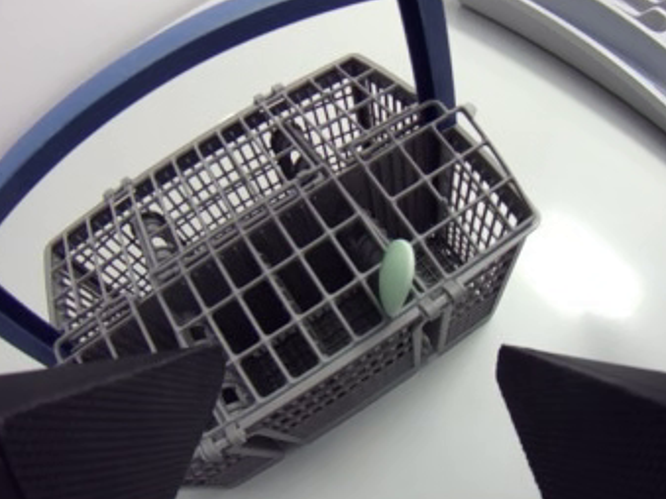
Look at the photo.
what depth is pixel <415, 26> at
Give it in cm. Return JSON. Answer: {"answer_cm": 15.5}
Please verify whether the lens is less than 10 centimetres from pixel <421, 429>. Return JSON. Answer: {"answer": false}
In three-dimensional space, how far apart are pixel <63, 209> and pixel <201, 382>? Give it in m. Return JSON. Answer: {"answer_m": 0.399}
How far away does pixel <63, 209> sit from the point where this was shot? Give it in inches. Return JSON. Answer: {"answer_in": 15.7}
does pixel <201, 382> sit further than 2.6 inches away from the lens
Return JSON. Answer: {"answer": true}
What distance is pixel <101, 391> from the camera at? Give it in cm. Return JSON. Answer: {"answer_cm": 6.0}
